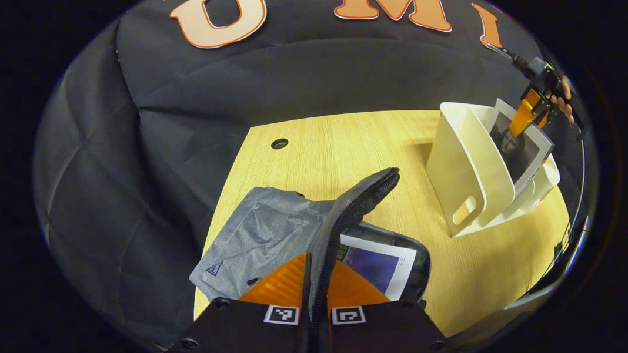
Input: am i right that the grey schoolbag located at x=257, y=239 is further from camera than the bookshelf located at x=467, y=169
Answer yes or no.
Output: Yes.
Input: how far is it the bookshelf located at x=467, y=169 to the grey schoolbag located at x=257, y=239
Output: About 0.410 m.
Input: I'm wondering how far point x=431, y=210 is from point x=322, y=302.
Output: About 0.378 m.
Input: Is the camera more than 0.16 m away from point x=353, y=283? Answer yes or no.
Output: No.
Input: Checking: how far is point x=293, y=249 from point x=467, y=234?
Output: About 0.371 m.
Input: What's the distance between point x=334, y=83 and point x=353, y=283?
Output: About 0.616 m.
